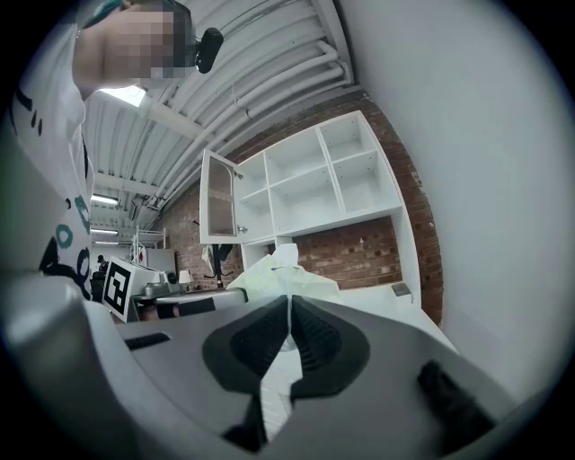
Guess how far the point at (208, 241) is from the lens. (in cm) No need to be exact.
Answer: 70 centimeters
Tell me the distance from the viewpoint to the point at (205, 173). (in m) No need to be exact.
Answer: 0.75 meters
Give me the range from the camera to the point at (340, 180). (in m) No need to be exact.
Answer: 0.89 meters
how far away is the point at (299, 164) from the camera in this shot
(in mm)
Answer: 1047 millimeters
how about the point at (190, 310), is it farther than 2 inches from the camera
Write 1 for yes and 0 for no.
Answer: 1
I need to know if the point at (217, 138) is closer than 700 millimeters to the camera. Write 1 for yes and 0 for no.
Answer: 0
